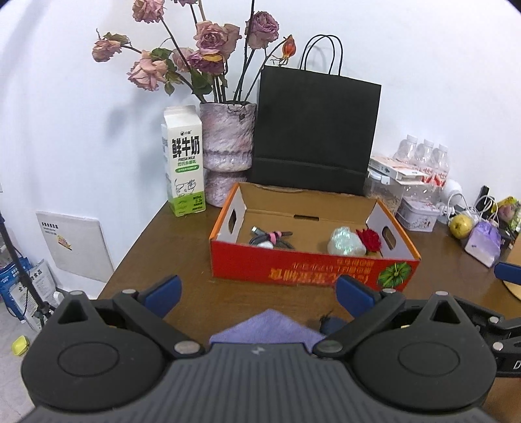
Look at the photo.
Operator: To pick up the milk carton at pixel (181, 129), how wide is it across in centimeters? Digits only.
Robot: 7.8
Operator: From the camera's point of view, is the box at pixel (312, 215) or the black paper bag at pixel (315, 125) farther away?
Robot: box
Operator: Checking: how far is the milk carton at pixel (181, 129) from my camera right now in centimeters? Digits only.
Robot: 43.5
